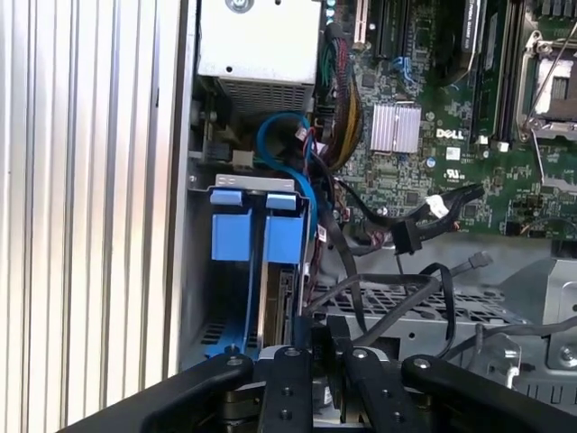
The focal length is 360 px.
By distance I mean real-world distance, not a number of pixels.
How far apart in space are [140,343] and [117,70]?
27.1 cm

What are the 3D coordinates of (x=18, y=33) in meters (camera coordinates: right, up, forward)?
(-0.256, 0.177, 0.333)

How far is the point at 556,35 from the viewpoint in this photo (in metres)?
0.33

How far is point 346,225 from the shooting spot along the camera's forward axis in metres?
0.34

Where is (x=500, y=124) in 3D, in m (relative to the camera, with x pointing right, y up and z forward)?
(0.192, 0.088, 0.320)

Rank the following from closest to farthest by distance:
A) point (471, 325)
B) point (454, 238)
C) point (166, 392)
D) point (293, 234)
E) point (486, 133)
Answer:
point (166, 392) < point (293, 234) < point (471, 325) < point (486, 133) < point (454, 238)

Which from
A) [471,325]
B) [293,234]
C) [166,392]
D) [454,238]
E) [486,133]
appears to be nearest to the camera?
[166,392]

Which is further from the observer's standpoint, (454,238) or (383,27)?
(454,238)

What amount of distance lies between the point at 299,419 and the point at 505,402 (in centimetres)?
5.0

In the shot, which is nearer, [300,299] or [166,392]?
[166,392]

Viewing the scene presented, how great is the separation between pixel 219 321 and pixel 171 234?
11.6cm

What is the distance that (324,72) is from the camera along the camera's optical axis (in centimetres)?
29.8

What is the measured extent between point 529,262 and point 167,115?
0.39m

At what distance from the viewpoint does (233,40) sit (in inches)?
7.25

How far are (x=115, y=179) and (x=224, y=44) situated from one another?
219 mm

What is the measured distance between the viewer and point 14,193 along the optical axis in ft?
1.13

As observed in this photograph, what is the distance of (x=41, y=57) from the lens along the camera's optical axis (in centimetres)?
33.6

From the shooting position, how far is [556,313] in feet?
0.87

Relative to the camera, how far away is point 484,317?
0.28 metres

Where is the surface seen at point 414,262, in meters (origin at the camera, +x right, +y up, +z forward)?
(0.124, -0.042, 0.353)

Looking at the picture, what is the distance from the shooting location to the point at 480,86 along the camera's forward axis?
0.32 m

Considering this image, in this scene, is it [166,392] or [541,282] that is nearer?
[166,392]

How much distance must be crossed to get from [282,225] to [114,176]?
228mm
